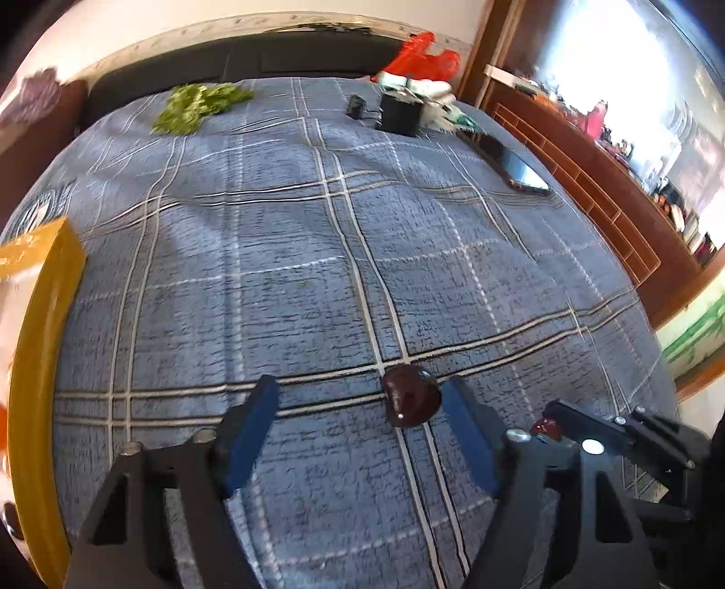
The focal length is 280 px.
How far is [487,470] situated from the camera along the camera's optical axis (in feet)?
0.202

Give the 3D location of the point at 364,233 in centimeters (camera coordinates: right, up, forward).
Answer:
(0.3, 4.9, 18.6)

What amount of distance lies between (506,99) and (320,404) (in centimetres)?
134.0

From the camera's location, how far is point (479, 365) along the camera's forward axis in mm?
146

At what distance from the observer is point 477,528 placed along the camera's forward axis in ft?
0.307

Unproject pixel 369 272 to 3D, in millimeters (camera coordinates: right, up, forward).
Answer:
(5, 20, 168)

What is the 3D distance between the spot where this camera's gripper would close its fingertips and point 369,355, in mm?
14

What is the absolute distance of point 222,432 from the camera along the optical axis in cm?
7.1

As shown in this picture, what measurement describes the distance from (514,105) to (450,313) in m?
1.197

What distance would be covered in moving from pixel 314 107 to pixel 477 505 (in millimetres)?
457

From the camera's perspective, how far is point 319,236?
17.6cm

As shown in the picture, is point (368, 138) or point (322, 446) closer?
point (322, 446)

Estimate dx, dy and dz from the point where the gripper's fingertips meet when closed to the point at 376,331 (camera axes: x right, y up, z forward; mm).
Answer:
(8, 20, 17)

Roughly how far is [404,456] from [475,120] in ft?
1.753

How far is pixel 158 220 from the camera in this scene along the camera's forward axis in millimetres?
162

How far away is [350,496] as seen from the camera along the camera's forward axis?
10.0 cm

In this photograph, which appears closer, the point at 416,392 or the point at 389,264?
the point at 416,392

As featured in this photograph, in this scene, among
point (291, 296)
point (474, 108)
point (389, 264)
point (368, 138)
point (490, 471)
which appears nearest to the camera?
point (490, 471)

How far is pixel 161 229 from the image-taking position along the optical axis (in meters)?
0.159

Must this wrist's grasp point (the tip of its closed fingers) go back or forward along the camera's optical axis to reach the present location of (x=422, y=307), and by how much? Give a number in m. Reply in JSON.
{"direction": "forward", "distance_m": 0.030}

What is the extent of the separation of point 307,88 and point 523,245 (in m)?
0.429

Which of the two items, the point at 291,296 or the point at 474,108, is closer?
the point at 291,296

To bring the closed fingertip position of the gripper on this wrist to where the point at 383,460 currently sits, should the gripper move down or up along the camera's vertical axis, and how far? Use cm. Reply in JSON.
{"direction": "down", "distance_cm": 3.6}

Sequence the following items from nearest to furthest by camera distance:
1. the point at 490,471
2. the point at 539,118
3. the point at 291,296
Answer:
the point at 490,471
the point at 291,296
the point at 539,118

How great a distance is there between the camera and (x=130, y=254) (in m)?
0.145

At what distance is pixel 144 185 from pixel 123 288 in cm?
11.8

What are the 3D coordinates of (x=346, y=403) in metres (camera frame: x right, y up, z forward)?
(-0.007, -0.046, 0.125)
